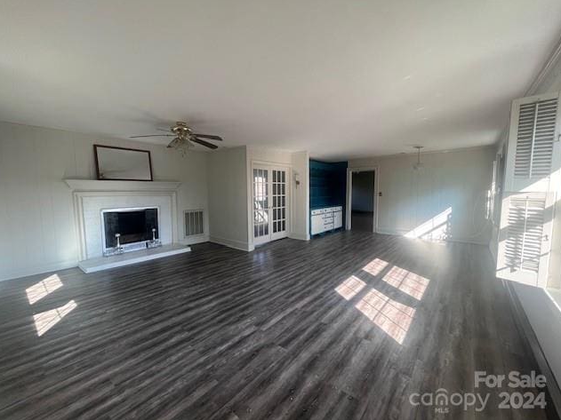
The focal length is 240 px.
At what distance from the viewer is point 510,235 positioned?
79.3 inches

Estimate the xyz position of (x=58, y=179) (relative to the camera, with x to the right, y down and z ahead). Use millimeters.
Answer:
(-3946, -538, 4215)

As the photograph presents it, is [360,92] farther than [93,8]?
Yes

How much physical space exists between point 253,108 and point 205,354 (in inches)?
107

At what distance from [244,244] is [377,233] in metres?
4.26

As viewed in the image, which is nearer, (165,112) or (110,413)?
(110,413)

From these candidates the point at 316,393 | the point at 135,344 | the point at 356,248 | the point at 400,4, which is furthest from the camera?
the point at 356,248

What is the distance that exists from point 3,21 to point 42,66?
0.60 metres

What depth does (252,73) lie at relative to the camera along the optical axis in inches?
82.3

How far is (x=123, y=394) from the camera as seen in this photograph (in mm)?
1683

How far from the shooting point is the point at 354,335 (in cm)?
231

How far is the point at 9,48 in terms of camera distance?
68.3 inches

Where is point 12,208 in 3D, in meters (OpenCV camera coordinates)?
(-4.30, -0.03, 3.81)

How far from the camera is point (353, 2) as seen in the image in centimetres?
130

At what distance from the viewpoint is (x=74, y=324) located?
2.56 meters

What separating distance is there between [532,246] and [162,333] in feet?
11.2

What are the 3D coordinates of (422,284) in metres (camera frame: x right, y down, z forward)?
(2.12, 1.11, 3.50)

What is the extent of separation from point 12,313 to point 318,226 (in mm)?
6050

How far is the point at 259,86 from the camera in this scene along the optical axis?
7.70 feet

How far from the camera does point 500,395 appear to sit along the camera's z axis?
166 centimetres

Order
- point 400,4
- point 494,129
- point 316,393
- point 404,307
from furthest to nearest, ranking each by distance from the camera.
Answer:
point 494,129
point 404,307
point 316,393
point 400,4

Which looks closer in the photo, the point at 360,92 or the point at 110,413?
the point at 110,413

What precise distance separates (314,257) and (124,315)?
3264 millimetres
